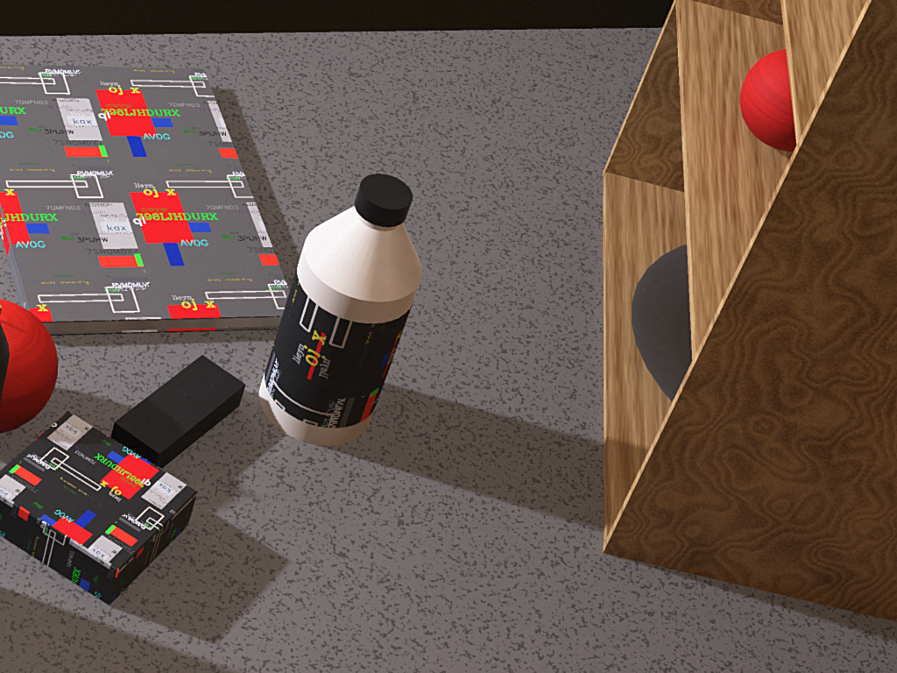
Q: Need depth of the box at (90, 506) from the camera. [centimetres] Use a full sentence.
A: The distance between the lens and the box at (90, 506) is 117 cm.
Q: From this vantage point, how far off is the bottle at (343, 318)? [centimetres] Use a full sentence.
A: The distance between the lens and the bottle at (343, 318) is 123 cm.
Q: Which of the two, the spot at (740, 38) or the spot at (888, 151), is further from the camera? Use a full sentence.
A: Seen from the camera, of the spot at (740, 38) and the spot at (888, 151) the further one is the spot at (740, 38).
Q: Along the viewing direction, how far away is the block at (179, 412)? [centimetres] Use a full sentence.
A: In this image, the depth of the block at (179, 412) is roughly 126 cm.
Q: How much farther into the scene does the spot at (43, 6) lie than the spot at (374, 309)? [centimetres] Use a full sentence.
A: The offset in depth of the spot at (43, 6) relative to the spot at (374, 309) is 69 cm.
